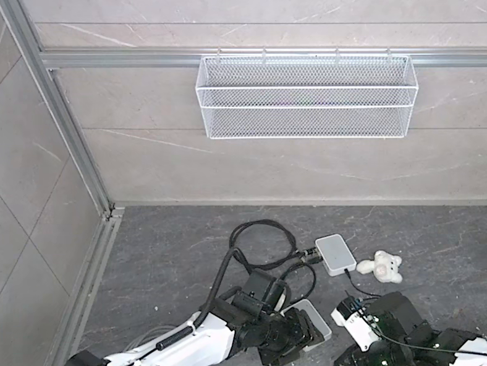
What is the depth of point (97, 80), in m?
0.992
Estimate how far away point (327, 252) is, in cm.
110.8
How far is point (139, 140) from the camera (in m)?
1.110
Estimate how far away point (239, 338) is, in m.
0.643
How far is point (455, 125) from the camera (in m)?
1.093
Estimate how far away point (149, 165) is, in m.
1.176
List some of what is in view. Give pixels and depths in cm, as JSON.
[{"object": "large coiled black cable", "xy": [247, 224], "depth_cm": 118.7}, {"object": "small white plush toy", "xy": [384, 266], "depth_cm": 105.2}, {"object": "white wire mesh basket", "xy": [305, 102], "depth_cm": 96.3}]
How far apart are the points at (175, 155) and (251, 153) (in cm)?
19.3
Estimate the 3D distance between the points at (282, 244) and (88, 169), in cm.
53.0
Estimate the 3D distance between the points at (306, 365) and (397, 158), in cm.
57.4
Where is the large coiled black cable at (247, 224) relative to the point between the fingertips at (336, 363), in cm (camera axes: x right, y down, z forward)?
-20.8, -27.6, 33.2
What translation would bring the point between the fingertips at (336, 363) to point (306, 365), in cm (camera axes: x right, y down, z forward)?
-5.6, 2.8, 8.5
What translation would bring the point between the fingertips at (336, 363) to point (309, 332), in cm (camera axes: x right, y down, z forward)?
-5.2, -7.2, -7.0
